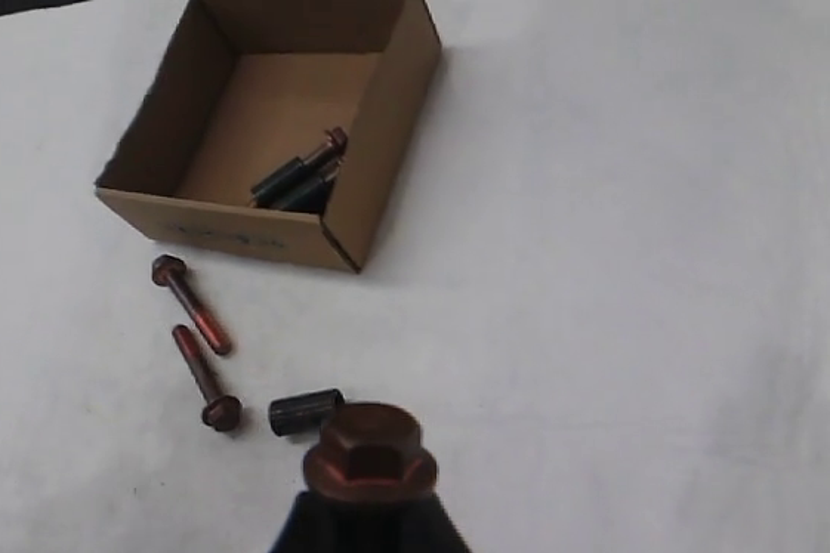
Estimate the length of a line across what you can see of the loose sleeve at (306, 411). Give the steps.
Physical size ≈ 2.0 cm
Edges: (303, 393), (311, 432)
Size in the image = √((311 - 303)² + (432 - 393)²) = 40 px
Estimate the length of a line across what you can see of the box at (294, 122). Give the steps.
Physical size ≈ 15.8 cm
Edges: (156, 72), (402, 162)
Size in the image = √((402 - 156)² + (162 - 72)²) = 262 px
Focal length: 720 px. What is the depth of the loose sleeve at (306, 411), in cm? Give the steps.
Depth = focal length × physical size / size in the image = 720 × 2.0 / 40 = 36.0 cm
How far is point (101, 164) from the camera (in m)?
0.49
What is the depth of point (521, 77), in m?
0.39
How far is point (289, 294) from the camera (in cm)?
39.2
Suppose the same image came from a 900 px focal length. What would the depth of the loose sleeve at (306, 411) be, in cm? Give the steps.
Depth = focal length × physical size / size in the image = 900 × 2.0 / 40 = 45.0 cm
